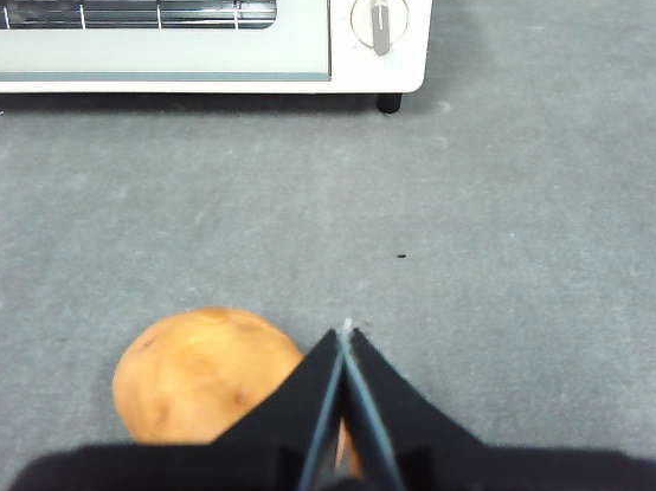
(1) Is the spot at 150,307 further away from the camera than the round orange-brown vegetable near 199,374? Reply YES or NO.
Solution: YES
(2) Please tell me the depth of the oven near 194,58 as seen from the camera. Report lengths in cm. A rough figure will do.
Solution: 37
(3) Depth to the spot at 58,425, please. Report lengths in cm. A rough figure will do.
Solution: 23
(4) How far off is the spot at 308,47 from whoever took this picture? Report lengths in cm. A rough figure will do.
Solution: 36
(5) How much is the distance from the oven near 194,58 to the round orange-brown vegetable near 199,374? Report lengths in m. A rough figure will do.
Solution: 0.26
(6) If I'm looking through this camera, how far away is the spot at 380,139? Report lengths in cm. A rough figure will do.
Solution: 38
